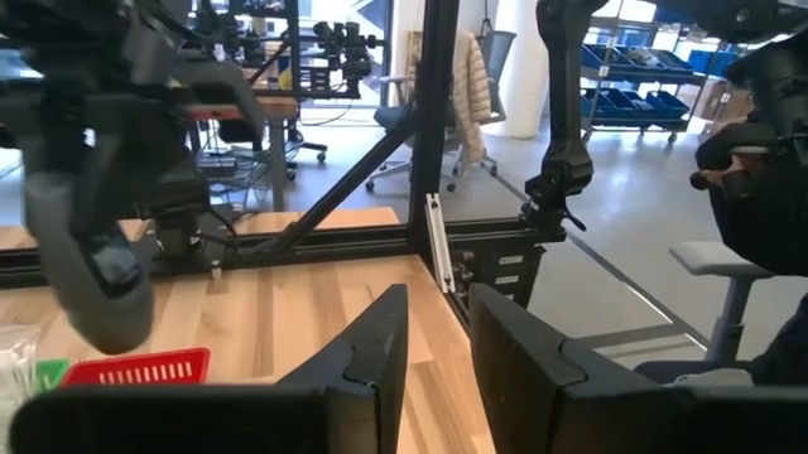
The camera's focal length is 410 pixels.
In which lateral direction, left or right, does the green tray at pixel column 52, row 370 sit relative to the gripper?
Answer:
left
I'm trying to aim at the red tray at pixel column 172, row 367 — tell me the sideways and up/down shift. (Unit: centimetres)
Answer:
22.9 left, 19.3 down
How far does the TCP still need to travel forward to reach the level of the red tray at pixel column 172, row 367? (Unit: centimetres)
Answer:
21.4
How far forward along the gripper's pointing direction does the green tray at pixel column 52, row 370 sit relative to the gripper's fingertips? (Unit: centimetres)
Answer:
19.2
